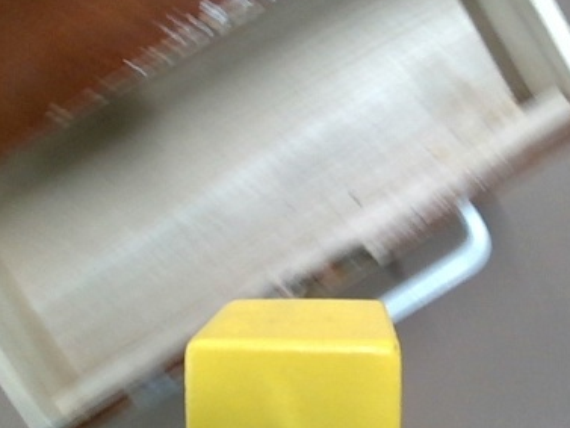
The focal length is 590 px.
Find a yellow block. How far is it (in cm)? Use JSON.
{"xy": [294, 384], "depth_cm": 13.2}
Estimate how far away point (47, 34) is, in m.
0.23
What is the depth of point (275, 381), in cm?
13.1
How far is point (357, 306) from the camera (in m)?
0.18
